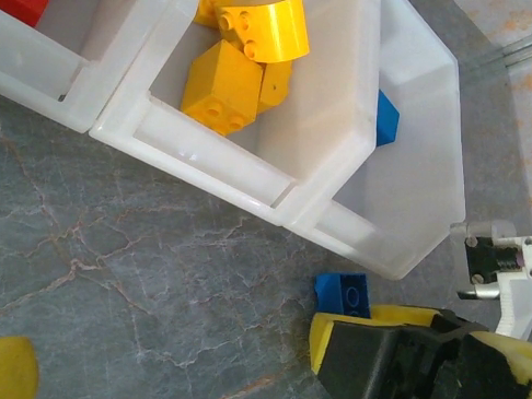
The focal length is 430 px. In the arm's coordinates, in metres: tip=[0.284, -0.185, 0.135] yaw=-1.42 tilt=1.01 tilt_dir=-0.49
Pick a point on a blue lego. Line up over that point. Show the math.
Blue lego: pixel (389, 115)
Where the gripper would land: (49, 344)
Error right in the image ≈ 0.231 m
Error up in the image ≈ 0.168 m
Image right, in the arm's axes = (cos(yaw), sin(yaw)) = (cos(-1.42), sin(-1.42)) = (0.150, -0.989)
Image up, in the arm's axes = (-sin(yaw), cos(yaw)) = (0.989, 0.150)
Move = error right * image right + error up * image up = 0.231 * (0.150, -0.989) + 0.168 * (0.989, 0.150) = (0.201, -0.203) m
Target = tip + move = (0.284, -0.185) + (0.201, -0.203) = (0.485, -0.388) m
Distance to move = sqrt(0.201^2 + (-0.203)^2) = 0.286 m
Already lined up (within 0.02 m)? 0.286 >= 0.02, so no
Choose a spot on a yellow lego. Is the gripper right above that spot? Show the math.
Yellow lego: pixel (223, 86)
Where the gripper would land: (49, 344)
Error right in the image ≈ 0.064 m
Error up in the image ≈ 0.131 m
Image right, in the arm's axes = (cos(yaw), sin(yaw)) = (cos(-1.42), sin(-1.42)) = (0.150, -0.989)
Image up, in the arm's axes = (-sin(yaw), cos(yaw)) = (0.989, 0.150)
Move = error right * image right + error up * image up = 0.064 * (0.150, -0.989) + 0.131 * (0.989, 0.150) = (0.139, -0.044) m
Target = tip + move = (0.284, -0.185) + (0.139, -0.044) = (0.423, -0.229) m
Distance to move = sqrt(0.139^2 + (-0.044)^2) = 0.146 m
Lined up (within 0.02 m)? 0.146 >= 0.02, so no
